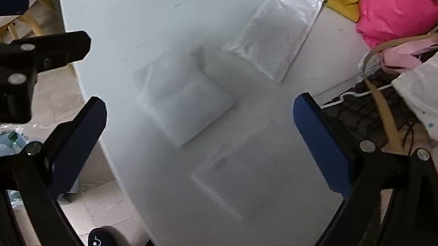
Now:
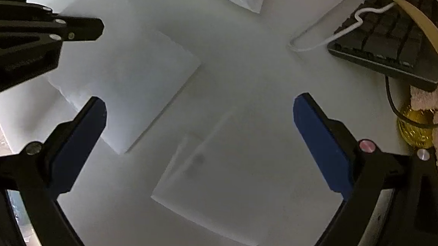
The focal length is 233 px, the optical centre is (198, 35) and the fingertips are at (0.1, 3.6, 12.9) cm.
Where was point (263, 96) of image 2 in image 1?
[270, 132]
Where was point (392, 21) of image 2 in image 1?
[365, 103]
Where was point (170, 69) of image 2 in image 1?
[215, 103]
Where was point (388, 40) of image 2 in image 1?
[355, 114]
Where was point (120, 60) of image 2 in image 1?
[186, 90]
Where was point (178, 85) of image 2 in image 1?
[219, 114]
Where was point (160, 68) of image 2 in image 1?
[210, 102]
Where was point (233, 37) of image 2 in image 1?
[260, 95]
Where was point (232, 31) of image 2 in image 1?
[260, 91]
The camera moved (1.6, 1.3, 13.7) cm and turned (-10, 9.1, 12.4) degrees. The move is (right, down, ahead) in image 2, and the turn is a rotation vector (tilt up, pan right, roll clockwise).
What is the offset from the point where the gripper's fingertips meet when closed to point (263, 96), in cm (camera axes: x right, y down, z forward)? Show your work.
Match in image 1: (270, 132)
Lens distortion: too large to triangulate
Estimated depth ~ 18.8 cm
Right of the camera ~ 5.5 cm
Down from the camera ~ 5.2 cm
Offset = (right, down, depth) - fingertips = (5.5, 5.2, 18.8) - (0.1, 3.6, 12.9) = (5.4, 1.6, 5.9) cm
Between the fingers? no
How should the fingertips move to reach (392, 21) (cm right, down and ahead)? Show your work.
Match in image 1: (365, 103)
Lens distortion: large, but it mostly cancels out here
Without the rotation = (365, 103) rotated by (10, -9.1, -12.4) degrees = (317, 28)
Parallax in x = 317 - 392 = -75 px
Pixels from centre = 317 - 198 = 119 px
Depth = (focal length * move right - pixels from centre * move ahead) / parallax = (233 * 1.6 - 119 * 13.7) / (-75) = (372.8 - 1630.3) / (-75) = -1257.5 / (-75) = 16.8 cm
Right of the camera ~ 18.9 cm
Down from the camera ~ -1.3 cm
Offset = (right, down, depth) - fingertips = (18.9, -1.3, 16.8) - (0.1, 3.6, 12.9) = (18.8, -4.9, 3.9) cm
Between the fingers? no
